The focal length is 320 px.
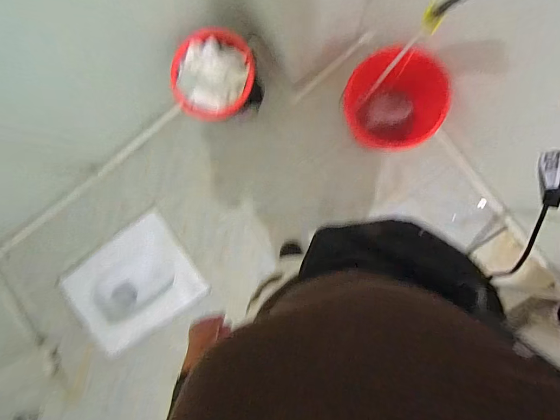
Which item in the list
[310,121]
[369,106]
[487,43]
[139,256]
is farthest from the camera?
[139,256]

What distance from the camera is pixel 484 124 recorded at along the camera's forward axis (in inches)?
41.86

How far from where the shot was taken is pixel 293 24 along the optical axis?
3.628ft

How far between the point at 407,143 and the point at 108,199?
1.33 m

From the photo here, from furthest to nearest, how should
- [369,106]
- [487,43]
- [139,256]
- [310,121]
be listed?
[139,256]
[310,121]
[369,106]
[487,43]

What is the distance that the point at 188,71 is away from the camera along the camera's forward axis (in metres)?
1.01

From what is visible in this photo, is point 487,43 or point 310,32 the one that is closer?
point 487,43

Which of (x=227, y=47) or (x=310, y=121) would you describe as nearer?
(x=227, y=47)

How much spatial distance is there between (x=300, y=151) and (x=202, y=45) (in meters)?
0.53

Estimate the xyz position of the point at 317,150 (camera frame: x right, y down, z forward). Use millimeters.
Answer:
(153, -247, 1300)

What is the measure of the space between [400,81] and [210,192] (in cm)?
83.1

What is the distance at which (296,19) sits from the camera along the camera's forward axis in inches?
43.00

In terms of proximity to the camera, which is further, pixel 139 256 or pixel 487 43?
pixel 139 256

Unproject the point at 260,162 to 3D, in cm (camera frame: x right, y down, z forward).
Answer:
(-8.0, -19.8, 131.8)

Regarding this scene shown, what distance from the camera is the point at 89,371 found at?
1.36 meters

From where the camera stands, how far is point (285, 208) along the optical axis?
1.34 metres

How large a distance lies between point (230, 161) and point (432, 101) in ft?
2.55

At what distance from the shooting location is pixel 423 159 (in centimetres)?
119.4

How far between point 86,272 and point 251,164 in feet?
3.10

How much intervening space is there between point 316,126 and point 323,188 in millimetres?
250

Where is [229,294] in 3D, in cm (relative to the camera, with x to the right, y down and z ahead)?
(-21.4, 35.6, 133.1)

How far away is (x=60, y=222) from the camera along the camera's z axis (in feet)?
4.96

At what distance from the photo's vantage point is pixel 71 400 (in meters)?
1.30
